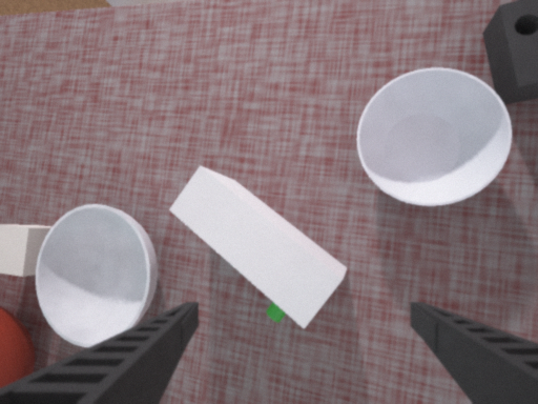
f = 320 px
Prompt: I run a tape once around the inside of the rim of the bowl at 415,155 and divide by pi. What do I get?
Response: 9.5 cm

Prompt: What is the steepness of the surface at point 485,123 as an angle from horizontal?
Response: 59 degrees

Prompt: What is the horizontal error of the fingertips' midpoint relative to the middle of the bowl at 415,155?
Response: 12.8 cm

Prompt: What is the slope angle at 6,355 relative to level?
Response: 79 degrees

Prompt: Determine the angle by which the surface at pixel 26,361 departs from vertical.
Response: 35 degrees

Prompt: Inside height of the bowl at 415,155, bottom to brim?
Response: 3.4 cm

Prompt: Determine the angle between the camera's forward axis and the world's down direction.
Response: 17 degrees

